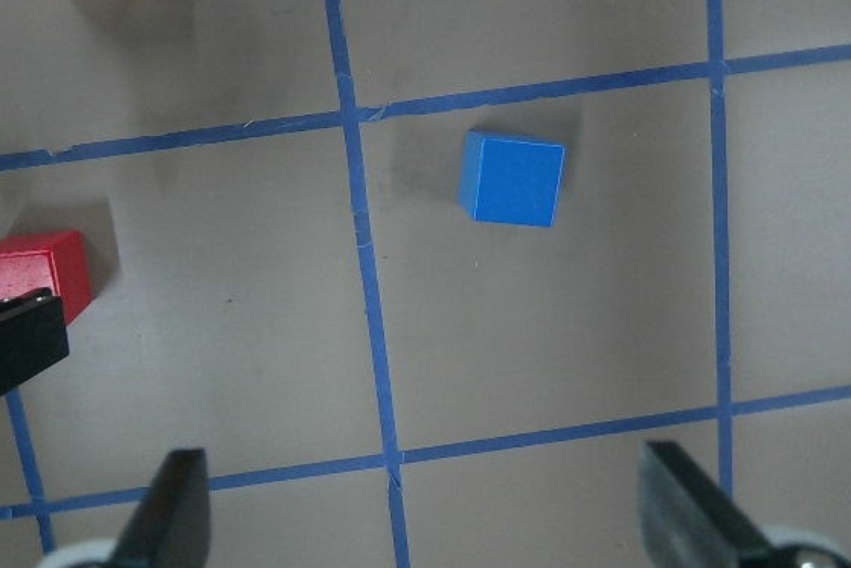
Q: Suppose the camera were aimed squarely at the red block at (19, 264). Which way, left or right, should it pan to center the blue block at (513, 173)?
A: right
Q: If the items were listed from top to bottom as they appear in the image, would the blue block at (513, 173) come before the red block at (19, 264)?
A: yes
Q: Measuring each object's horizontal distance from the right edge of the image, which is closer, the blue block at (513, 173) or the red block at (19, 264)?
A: the blue block
